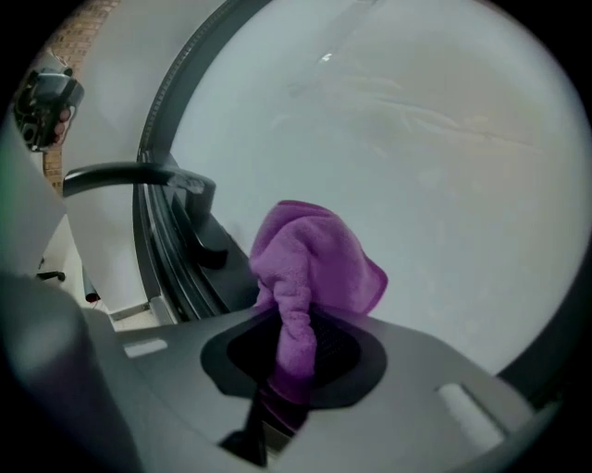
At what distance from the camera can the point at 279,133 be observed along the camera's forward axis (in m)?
0.125

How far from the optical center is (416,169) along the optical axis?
3.09 inches

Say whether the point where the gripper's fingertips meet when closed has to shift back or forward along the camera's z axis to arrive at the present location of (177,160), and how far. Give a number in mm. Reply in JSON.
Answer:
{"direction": "forward", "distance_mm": 136}

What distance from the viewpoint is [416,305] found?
87mm

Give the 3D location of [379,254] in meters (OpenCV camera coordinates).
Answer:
(0.064, 0.015, 0.100)

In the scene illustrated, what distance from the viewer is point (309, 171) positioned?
117mm

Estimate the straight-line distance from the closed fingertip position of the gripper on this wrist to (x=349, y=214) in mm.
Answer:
84

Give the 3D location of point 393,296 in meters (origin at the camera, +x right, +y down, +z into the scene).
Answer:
(0.079, 0.050, 0.096)

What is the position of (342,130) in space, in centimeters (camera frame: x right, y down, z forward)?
(3.8, -8.8, 9.9)

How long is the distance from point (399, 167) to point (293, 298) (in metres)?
0.125

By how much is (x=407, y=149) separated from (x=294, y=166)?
0.096 meters

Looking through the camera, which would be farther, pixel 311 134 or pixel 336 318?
pixel 311 134

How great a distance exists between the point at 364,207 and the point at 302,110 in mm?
113

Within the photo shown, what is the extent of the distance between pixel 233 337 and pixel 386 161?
0.485 ft

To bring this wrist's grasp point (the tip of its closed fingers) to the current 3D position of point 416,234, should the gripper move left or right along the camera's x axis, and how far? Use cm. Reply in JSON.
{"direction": "right", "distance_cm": 9.5}

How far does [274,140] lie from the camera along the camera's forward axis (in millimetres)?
129

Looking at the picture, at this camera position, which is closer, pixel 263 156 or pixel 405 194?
pixel 405 194

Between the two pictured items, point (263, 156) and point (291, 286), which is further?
point (263, 156)

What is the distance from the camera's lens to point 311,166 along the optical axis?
4.56 inches

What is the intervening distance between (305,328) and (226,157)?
0.706 ft

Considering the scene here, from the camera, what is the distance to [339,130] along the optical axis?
0.327 feet

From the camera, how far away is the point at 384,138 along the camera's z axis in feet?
0.280

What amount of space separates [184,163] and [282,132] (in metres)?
0.246

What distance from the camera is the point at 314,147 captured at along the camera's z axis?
0.112m

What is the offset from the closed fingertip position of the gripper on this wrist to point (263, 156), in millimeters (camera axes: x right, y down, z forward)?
(-30, -138, 31)
